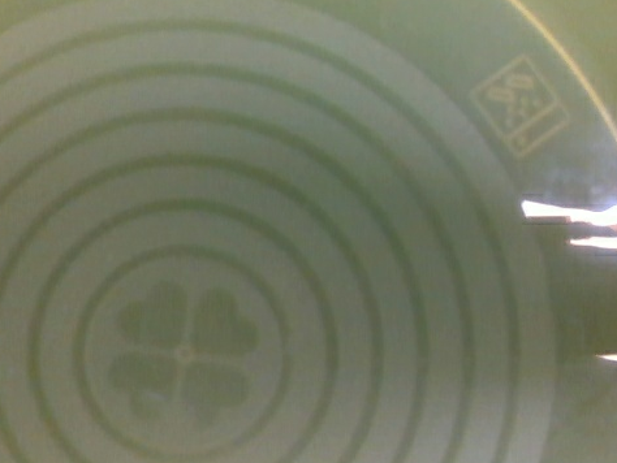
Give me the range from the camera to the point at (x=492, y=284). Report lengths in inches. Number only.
4.8

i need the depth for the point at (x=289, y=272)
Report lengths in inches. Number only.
4.9

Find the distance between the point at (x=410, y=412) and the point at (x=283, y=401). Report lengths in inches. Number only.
0.8

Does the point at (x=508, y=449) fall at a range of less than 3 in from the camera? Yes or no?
No.

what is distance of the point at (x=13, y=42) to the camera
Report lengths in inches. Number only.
4.9

